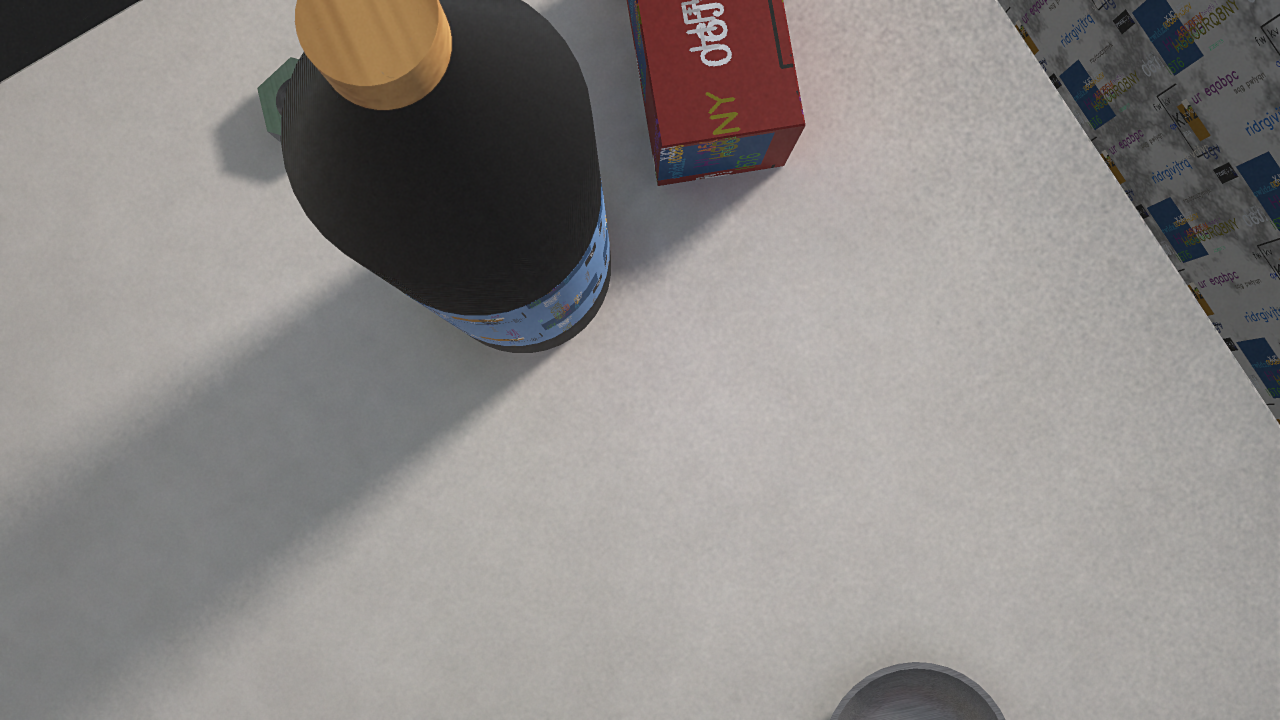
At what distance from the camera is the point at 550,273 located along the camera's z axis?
34.7cm

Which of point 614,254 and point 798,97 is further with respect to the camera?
point 614,254

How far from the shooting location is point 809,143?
21.17 inches

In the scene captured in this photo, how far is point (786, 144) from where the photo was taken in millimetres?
495

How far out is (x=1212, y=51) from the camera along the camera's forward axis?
3.017 ft

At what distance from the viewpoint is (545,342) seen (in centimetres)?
49.7

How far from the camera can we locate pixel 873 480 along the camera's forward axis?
0.52 m

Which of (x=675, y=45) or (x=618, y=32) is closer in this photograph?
(x=675, y=45)

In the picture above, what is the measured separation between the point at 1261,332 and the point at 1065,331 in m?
0.70

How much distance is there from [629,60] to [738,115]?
0.10 m

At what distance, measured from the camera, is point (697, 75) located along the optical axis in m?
0.47

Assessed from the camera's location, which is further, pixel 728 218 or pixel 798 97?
pixel 728 218

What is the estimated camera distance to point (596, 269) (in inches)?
17.04

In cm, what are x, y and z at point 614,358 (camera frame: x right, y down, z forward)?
(-1.3, -0.1, 52.9)

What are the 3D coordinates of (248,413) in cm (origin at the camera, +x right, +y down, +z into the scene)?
(-19.3, 2.6, 52.6)

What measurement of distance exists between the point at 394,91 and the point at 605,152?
316 millimetres

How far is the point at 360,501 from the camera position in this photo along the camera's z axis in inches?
20.57

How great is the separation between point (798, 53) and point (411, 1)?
1.159ft

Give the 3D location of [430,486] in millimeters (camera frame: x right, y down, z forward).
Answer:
(-103, 62, 523)

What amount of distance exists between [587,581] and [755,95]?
24.2cm
